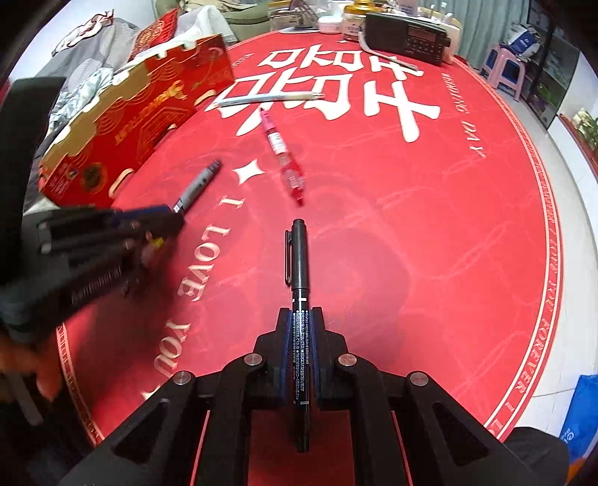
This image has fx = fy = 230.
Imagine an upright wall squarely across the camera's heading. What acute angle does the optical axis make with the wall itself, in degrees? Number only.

27

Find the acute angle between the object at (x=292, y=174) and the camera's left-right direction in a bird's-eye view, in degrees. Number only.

72

